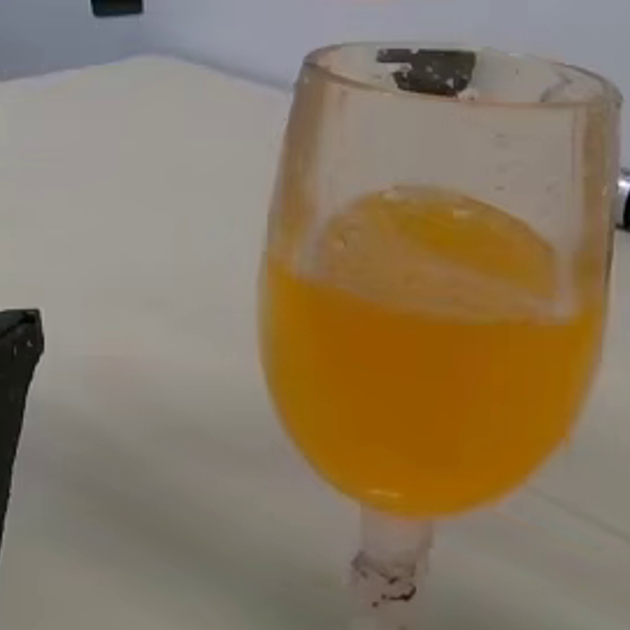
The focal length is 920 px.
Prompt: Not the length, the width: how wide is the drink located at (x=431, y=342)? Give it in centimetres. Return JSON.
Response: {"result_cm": 7.2}

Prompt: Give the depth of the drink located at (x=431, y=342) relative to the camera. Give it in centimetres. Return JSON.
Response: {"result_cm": 17.8}

